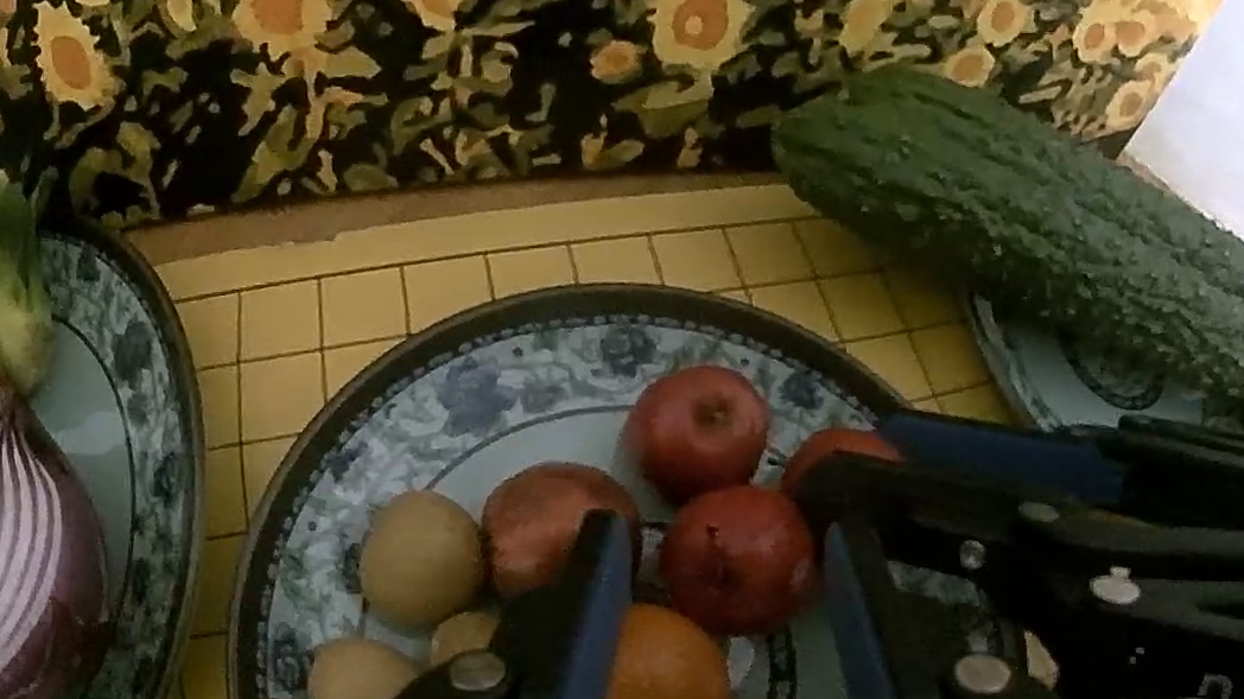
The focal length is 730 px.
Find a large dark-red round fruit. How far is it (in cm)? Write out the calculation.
Pixel: (735, 552)
Opposite edges: (739, 485), (739, 633)
Size in pixels = 633 - 485 = 148 px
Physical size ~ 2.9 cm
Distance from the camera = focal length * physical size / size in pixels = 730 * 2.9 / 148 = 14.3 cm
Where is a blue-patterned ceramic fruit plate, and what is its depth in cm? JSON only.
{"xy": [114, 401], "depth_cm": 13.4}
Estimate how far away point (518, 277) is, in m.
0.19
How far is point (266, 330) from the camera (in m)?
0.16
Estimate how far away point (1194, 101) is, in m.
0.28
